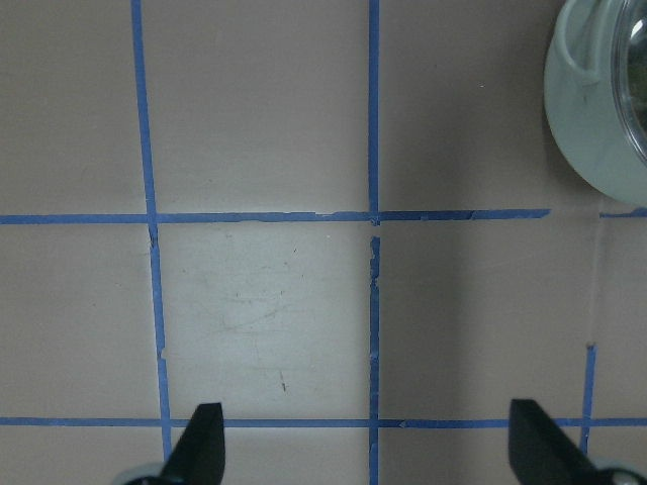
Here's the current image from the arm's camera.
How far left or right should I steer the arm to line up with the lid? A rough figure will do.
Right: 216 mm
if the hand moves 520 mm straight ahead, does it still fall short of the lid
No
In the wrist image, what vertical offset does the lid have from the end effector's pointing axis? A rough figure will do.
Up: 186 mm
